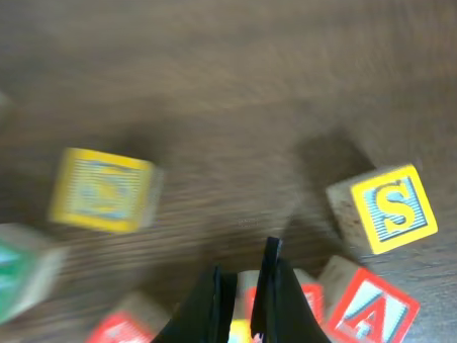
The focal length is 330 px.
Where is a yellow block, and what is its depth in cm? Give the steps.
Position in the image: (103, 189)
Endpoints: (99, 230), (114, 153)
Size in the image = sqrt((114 - 99)^2 + (230 - 153)^2) = 78 px
Physical size ≈ 3.1 cm
Distance = focal length * physical size / size in the image = 330 * 3.1 / 78 = 13.1 cm
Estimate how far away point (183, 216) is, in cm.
16.4
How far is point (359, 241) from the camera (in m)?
0.146
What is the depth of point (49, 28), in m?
0.172
